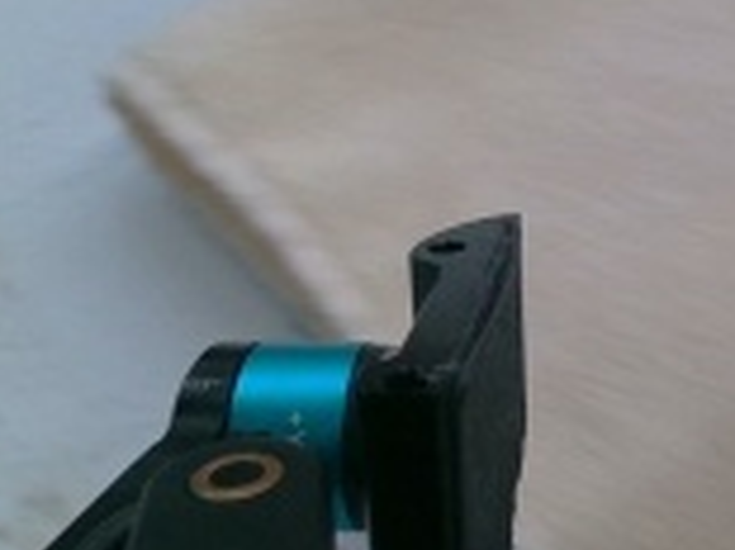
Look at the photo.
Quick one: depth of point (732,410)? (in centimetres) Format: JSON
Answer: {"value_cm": 16.1}
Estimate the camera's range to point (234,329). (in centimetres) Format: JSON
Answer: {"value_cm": 18.7}
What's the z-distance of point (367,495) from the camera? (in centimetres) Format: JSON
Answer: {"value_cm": 7.9}
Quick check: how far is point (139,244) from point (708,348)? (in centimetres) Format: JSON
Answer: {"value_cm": 10.4}
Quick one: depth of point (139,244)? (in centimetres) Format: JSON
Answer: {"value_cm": 20.1}
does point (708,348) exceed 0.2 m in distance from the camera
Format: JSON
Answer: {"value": false}
